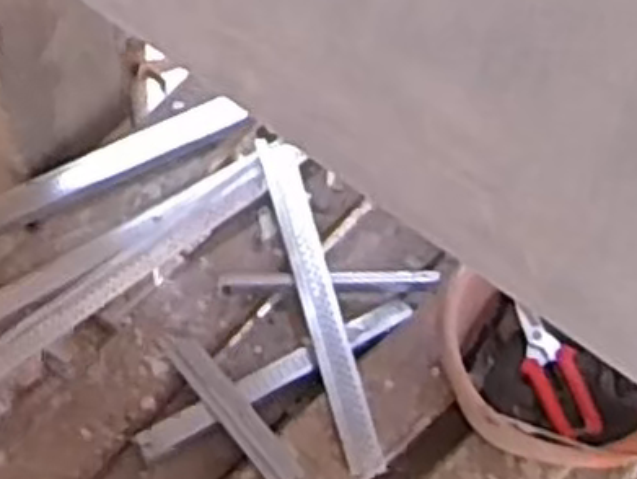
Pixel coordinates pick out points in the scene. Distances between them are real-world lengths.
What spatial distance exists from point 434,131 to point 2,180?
2.669 feet

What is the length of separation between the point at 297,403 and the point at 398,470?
132 millimetres

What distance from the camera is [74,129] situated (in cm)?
135.1

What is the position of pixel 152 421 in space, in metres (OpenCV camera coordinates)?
(-0.185, 0.203, 1.229)

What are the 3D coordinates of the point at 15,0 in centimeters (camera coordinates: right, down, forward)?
(-29.6, -23.3, 109.2)

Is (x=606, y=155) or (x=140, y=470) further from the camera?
(x=140, y=470)

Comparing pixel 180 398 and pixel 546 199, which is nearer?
pixel 546 199

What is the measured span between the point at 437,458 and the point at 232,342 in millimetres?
277

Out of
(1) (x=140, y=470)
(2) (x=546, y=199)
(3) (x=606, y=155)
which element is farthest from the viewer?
(1) (x=140, y=470)

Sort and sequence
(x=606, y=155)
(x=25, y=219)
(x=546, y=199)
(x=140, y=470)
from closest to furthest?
(x=606, y=155)
(x=546, y=199)
(x=140, y=470)
(x=25, y=219)

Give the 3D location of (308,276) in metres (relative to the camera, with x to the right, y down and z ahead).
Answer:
(-0.012, 0.042, 1.261)

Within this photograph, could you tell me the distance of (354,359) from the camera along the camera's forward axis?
123.3 cm

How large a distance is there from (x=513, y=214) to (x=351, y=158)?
126mm

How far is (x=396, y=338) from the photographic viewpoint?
49.38 inches

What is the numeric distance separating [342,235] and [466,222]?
62.6 cm

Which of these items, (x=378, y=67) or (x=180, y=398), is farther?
(x=180, y=398)

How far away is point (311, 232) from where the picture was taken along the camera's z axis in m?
1.29

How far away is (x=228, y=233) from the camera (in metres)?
1.33

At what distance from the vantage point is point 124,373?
4.103 ft

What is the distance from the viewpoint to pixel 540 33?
57.2cm

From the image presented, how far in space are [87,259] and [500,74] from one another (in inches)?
31.07

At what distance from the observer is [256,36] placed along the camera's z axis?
74.1 centimetres

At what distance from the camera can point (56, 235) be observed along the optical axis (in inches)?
52.07
